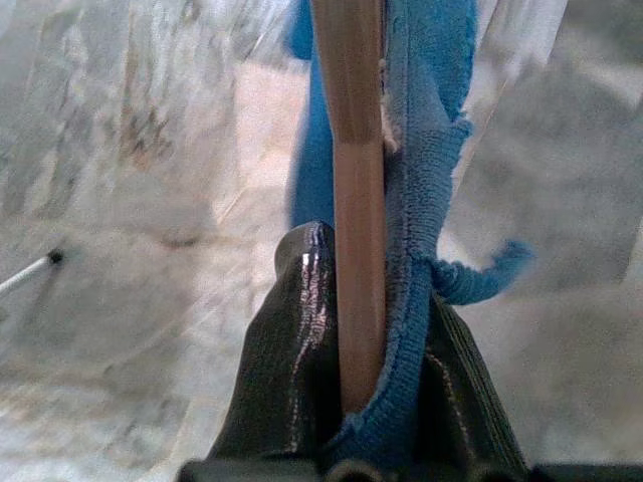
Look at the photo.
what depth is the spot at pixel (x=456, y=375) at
5.7 cm.
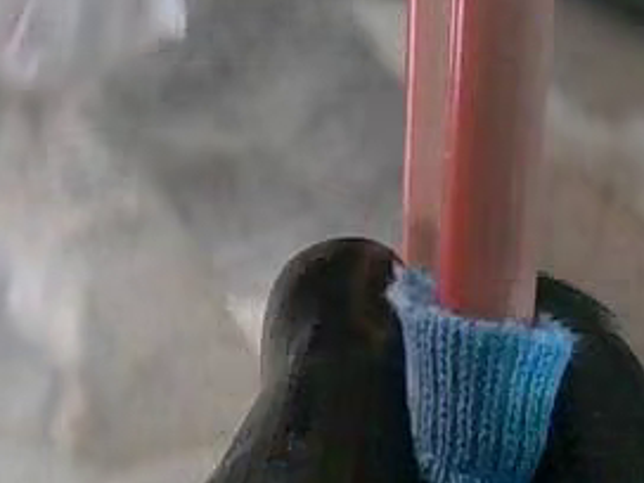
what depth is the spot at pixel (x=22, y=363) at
85.9 cm.
